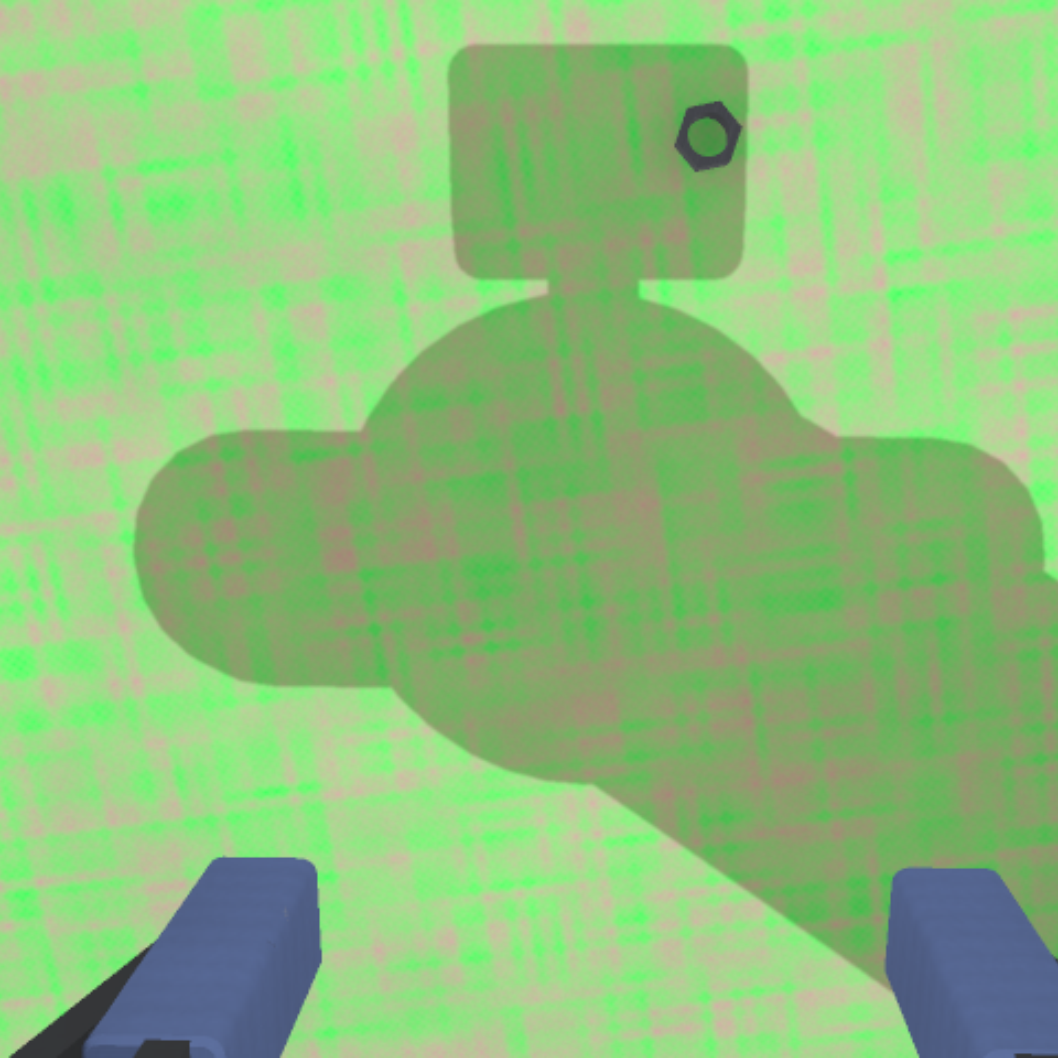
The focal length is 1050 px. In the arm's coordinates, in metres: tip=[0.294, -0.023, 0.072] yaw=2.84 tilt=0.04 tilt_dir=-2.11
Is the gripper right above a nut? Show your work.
Nut: at (717, 115)
Where the gripper would land: (602, 637)
Gap right in the picture ≈ 0.018 m
Gap up in the picture ≈ 0.091 m
Picture right, in the arm's axes = (cos(yaw), sin(yaw)) = (cos(2.84), sin(2.84)) = (-0.955, 0.297)
Picture up, in the arm's axes = (-sin(yaw), cos(yaw)) = (-0.297, -0.955)
Move = gap right · picture right + gap up · picture up = 0.018 · (-0.955, 0.297) + 0.091 · (-0.297, -0.955) = (-0.044, -0.082) m
Goal = tip + move = (0.294, -0.023) + (-0.044, -0.082) = (0.250, -0.105) m
Length of the move = √((-0.044)² + (-0.082)²) = 0.093 m
Lined up (within 0.02 m)? 0.093 ≥ 0.02, so no
